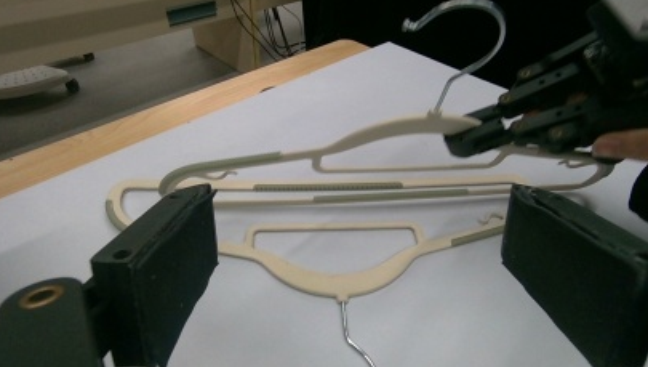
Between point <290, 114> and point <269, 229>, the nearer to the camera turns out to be point <269, 229>.
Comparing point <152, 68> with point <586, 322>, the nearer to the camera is point <586, 322>.
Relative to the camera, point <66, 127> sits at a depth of 139.5 cm.
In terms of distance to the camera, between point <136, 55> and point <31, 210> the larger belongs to point <136, 55>.
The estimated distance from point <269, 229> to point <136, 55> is 200.8 cm.
